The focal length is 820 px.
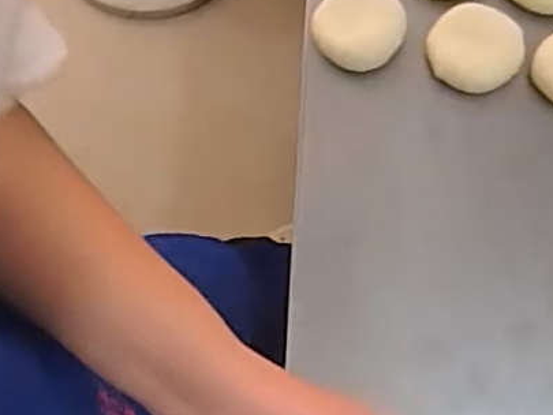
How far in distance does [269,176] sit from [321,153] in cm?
164.7

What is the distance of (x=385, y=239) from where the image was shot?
58.2 cm

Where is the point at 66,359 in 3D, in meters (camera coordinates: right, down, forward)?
(-0.100, 0.073, 0.391)

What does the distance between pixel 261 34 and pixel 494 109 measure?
138.7cm

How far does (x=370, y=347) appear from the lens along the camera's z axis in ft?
1.85

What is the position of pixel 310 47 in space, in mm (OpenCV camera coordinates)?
(26, -121, 618)

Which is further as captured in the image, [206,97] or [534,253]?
[206,97]

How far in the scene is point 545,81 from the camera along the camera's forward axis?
59.1 centimetres

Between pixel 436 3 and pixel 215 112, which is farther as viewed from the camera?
pixel 215 112

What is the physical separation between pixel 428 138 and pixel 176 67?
149.8 centimetres

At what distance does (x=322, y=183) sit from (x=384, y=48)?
0.11m

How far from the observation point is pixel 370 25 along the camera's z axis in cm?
60.2

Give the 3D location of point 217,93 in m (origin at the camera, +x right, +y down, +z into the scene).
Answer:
(-0.147, -0.287, 2.073)

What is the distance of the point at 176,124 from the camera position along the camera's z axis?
2149 mm

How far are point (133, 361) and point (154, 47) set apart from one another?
1.70 m

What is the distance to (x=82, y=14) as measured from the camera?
191.2cm

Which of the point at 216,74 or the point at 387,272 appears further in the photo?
the point at 216,74

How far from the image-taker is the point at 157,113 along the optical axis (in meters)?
2.13

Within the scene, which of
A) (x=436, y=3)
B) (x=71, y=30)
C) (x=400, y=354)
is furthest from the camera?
(x=71, y=30)

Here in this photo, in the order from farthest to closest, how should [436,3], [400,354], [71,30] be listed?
[71,30] > [436,3] > [400,354]

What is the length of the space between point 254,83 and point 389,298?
1525 millimetres

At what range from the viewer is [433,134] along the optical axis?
0.60m

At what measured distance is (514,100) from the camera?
60.1 cm
